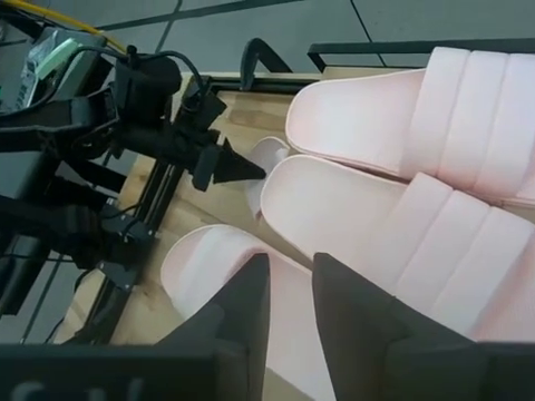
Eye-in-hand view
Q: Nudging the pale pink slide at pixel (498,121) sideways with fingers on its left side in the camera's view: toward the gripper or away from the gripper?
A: away from the gripper
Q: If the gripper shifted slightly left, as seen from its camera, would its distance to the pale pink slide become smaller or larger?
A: larger
